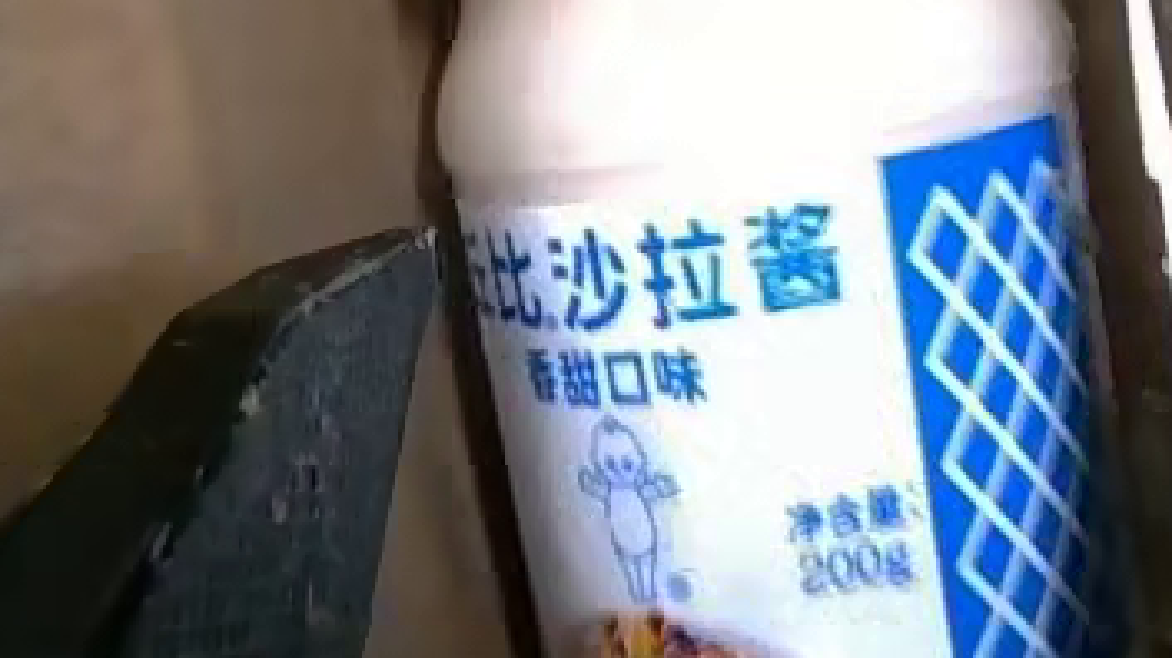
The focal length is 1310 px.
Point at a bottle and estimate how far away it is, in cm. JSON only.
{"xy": [771, 350], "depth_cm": 10.0}
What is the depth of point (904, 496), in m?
0.10
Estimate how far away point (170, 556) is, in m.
0.06
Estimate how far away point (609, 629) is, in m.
0.11
